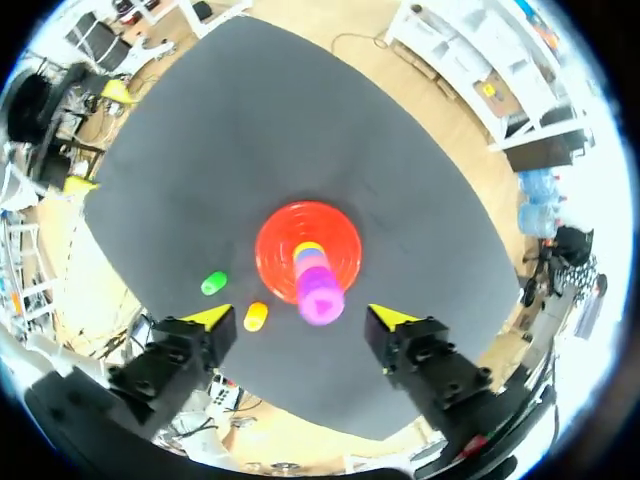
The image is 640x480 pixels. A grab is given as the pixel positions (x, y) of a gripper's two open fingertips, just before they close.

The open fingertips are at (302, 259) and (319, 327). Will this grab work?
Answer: Yes

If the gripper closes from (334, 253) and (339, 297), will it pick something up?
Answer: No

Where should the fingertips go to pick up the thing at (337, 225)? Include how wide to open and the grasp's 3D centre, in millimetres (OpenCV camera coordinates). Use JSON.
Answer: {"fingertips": [[287, 310], [352, 297]], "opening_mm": 60, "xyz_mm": [11, 65, 186]}

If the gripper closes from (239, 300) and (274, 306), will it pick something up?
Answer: No

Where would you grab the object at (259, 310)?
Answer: [[240, 317], [274, 320]]

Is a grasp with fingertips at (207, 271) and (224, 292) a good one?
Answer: Yes

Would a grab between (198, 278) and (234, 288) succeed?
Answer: Yes

